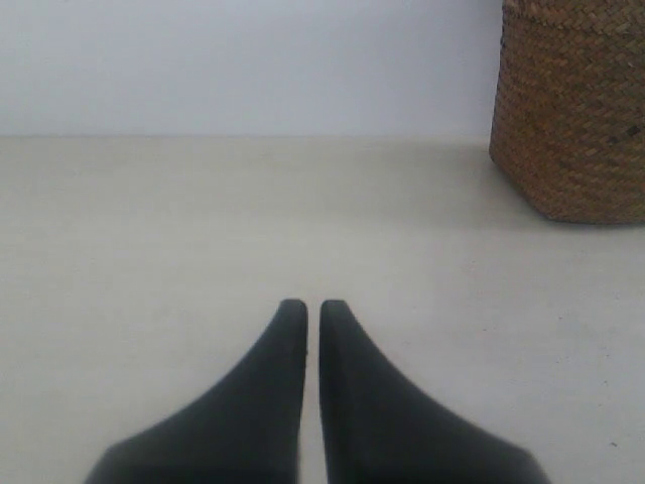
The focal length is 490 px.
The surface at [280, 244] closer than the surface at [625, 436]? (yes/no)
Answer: no
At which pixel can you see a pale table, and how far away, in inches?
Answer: [152, 223], 19.2 inches
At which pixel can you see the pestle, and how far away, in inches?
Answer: no pestle in view
